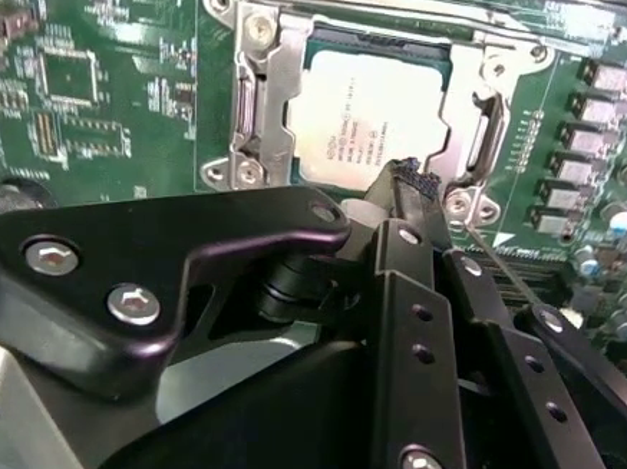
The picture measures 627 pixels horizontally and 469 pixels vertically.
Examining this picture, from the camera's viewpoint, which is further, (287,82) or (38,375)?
(287,82)

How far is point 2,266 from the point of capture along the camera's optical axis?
2.81 inches

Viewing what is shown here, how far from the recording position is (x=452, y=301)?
4.30 inches

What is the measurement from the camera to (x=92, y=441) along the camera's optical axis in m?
0.069

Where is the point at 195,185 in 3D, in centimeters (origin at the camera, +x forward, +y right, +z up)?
(19.8, -4.0, 1.7)

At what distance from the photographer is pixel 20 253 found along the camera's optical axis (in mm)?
74

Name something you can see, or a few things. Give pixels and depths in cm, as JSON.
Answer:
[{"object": "cpu cover", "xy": [261, 108], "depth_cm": 17.4}]

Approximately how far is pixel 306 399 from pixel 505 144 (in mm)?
132

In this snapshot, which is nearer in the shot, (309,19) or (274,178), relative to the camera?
(309,19)

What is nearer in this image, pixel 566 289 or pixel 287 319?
pixel 287 319

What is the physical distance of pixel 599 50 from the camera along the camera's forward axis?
162mm

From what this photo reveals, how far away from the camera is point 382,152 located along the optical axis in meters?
0.177

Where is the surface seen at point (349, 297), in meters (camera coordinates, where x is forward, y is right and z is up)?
(0.110, 0.007, -0.012)

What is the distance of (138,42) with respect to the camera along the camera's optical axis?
0.172m

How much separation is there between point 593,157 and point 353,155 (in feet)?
0.258

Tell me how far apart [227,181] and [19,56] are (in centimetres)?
7.2

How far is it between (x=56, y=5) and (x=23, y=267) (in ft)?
0.408

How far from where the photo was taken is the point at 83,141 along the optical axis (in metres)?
0.191
